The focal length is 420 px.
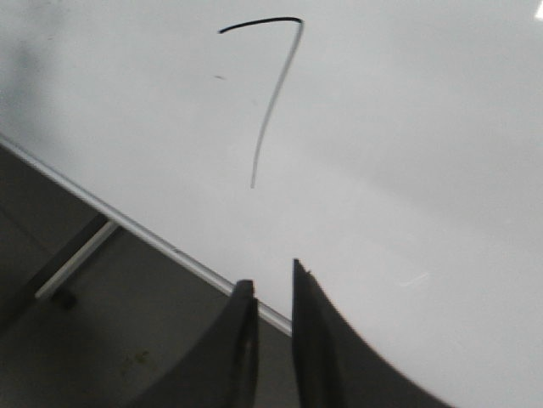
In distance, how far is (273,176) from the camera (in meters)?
0.392

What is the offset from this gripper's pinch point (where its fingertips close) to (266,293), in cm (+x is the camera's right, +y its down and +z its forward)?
(-0.5, 6.7, 30.0)

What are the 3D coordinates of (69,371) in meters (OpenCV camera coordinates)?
(-0.535, 0.475, 1.130)

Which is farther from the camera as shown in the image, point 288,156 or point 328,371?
point 288,156

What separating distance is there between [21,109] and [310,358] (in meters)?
0.642

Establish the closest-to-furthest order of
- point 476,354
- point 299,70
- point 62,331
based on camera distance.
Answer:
point 476,354 < point 299,70 < point 62,331

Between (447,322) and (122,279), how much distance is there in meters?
1.106

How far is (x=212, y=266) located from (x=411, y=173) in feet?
0.769

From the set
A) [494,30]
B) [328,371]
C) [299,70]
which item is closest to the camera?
[328,371]

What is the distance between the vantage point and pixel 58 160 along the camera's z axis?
0.580 metres

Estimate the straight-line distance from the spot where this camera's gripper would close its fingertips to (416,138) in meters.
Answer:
0.238

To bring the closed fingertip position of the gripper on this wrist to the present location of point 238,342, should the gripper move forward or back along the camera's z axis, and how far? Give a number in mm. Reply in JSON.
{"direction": "back", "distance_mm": 36}

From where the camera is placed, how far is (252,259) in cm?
41.9

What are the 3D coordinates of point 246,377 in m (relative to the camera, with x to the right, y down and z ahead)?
(-0.004, 0.034, 0.078)

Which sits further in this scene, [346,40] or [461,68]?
[346,40]

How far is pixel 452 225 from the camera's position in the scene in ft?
1.013

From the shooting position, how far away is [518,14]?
264 millimetres

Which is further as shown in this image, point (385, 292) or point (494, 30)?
point (385, 292)

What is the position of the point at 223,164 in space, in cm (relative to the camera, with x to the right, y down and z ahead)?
(-4.6, -3.0, 42.2)

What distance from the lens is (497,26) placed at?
272 mm

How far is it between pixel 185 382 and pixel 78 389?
1.237 meters

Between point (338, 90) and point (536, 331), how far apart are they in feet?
0.745

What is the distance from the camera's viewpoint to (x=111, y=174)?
520 mm

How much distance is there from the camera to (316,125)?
0.363 m

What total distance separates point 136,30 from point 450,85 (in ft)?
1.049

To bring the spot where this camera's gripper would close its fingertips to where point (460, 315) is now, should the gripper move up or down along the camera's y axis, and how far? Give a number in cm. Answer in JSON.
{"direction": "down", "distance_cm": 5.9}

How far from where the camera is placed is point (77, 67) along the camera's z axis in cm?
50.0
